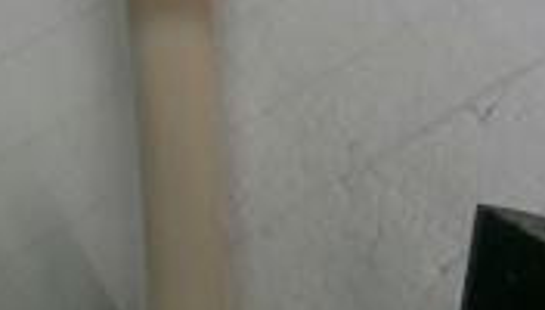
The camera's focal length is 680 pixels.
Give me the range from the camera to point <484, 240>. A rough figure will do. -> Depth: 95 mm.
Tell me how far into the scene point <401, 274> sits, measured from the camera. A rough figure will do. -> 130 mm, roughly.
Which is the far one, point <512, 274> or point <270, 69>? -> The more distant is point <270, 69>.
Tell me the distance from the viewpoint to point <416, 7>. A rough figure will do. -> 149 mm or so.
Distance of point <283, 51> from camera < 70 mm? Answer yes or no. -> no
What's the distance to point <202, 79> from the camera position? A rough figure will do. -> 139 mm or so.
